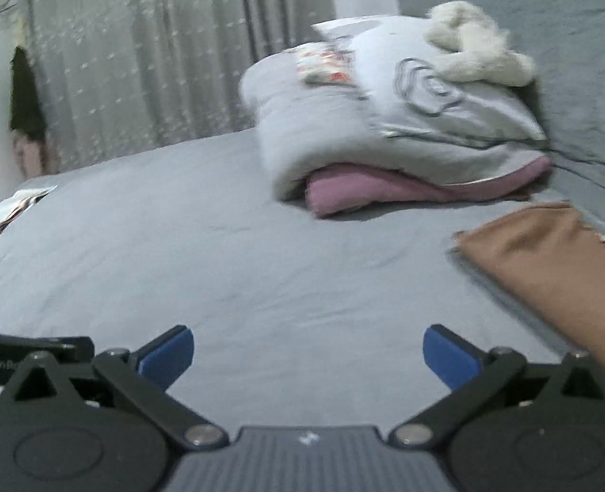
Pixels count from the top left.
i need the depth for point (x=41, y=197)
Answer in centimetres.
117.5 centimetres, roughly.

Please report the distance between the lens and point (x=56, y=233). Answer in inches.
I'd say 30.8 inches.

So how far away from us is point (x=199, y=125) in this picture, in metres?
I'd estimate 2.301 metres.

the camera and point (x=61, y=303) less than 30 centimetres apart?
no

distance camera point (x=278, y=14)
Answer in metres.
Looks like 2.034 metres.

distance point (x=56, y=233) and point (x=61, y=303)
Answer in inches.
About 15.9 inches.

